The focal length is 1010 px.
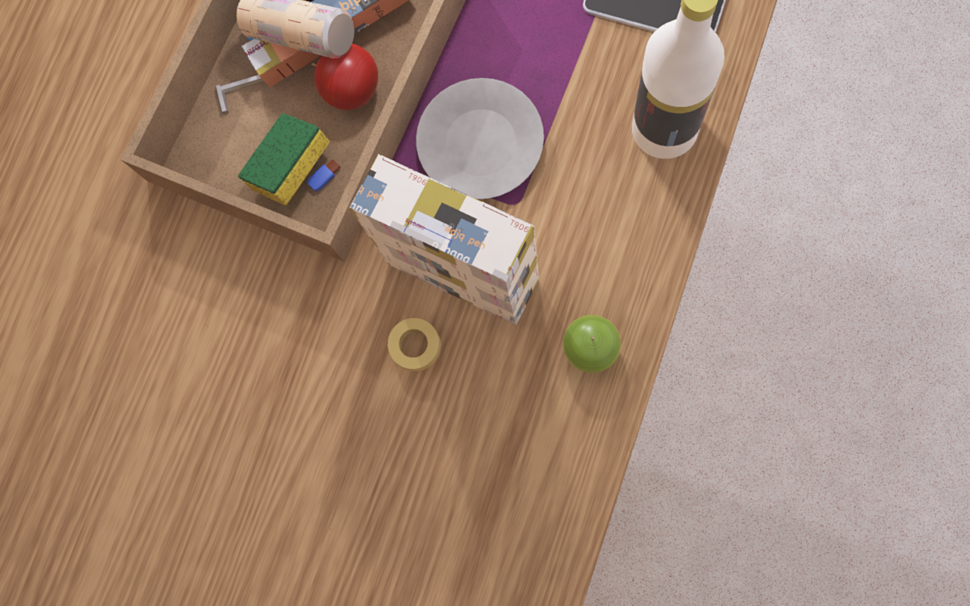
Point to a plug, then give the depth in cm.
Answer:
(323, 176), 116.1 cm

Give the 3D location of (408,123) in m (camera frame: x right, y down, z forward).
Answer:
(-0.089, -0.211, 1.180)

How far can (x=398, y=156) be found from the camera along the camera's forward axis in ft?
3.85

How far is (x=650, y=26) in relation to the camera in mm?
1174

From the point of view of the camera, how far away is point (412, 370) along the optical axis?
1116 millimetres

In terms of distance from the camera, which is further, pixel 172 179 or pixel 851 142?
pixel 851 142

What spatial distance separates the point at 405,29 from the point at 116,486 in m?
0.62

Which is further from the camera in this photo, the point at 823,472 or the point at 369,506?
the point at 823,472

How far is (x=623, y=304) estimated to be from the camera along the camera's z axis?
1.12 metres

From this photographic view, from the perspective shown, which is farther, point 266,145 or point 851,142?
point 851,142

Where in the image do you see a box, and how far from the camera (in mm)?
(449,238), 920 mm

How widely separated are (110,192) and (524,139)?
1.617 feet

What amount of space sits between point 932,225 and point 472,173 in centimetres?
109.9

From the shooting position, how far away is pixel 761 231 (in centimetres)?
188.3

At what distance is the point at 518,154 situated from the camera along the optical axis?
45.43 inches

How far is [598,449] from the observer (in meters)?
1.09

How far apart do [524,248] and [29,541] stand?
0.65 meters

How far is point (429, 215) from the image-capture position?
36.48 inches

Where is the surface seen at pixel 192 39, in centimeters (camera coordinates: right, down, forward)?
(-33.2, -29.9, 114.0)
